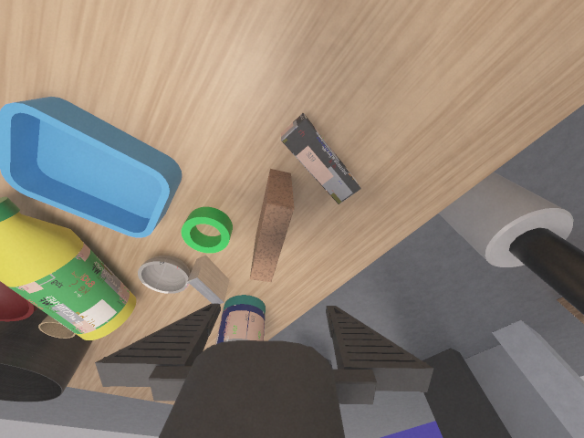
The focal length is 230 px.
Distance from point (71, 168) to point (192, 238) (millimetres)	120
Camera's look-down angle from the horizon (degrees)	55
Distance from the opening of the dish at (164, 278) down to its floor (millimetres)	16
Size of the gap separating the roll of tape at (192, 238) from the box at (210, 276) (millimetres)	22
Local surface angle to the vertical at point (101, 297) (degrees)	20
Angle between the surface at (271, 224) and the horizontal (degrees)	0
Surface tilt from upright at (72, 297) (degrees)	48
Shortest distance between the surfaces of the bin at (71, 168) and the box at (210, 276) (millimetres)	66
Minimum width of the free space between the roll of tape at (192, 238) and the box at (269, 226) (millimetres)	27
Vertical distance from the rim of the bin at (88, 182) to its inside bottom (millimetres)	24
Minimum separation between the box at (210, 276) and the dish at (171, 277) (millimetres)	10
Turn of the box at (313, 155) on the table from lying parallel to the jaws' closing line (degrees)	48
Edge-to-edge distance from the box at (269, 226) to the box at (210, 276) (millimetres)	70
